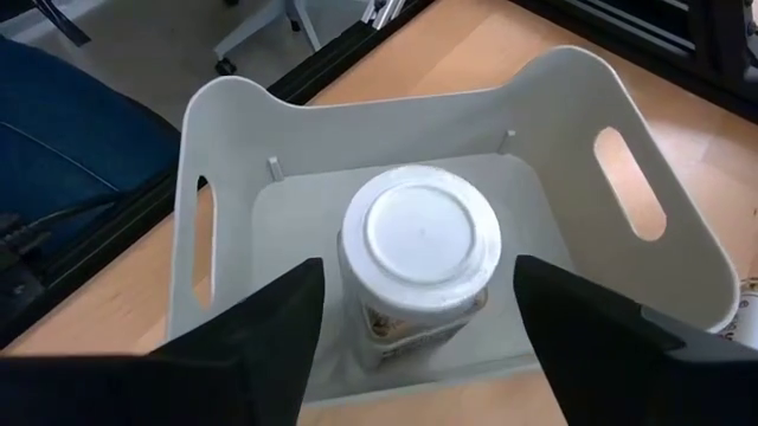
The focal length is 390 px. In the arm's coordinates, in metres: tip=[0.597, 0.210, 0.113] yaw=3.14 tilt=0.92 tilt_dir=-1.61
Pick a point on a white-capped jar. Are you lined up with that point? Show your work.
White-capped jar: pixel (417, 271)
Going straight down, the gripper lands at: (415, 278)
Error right in the image ≈ -0.001 m
Error up in the image ≈ -0.002 m
Image right, in the arm's axes = (cos(yaw), sin(yaw)) = (cos(3.14), sin(3.14)) = (-1.000, 0.002)
Image up, in the arm's axes = (-sin(yaw), cos(yaw)) = (-0.002, -1.000)
Move = error right × image right + error up × image up = -0.001 × (-1.000, 0.002) + (-0.002) × (-0.002, -1.000) = (0.001, 0.002) m
New position = tip + move = (0.597, 0.210) + (0.001, 0.002) = (0.598, 0.212) m
Distance to move = √(0.001² + 0.002²) = 0.002 m
Lined up (within 0.02 m)? 0.002 < 0.02, so yes
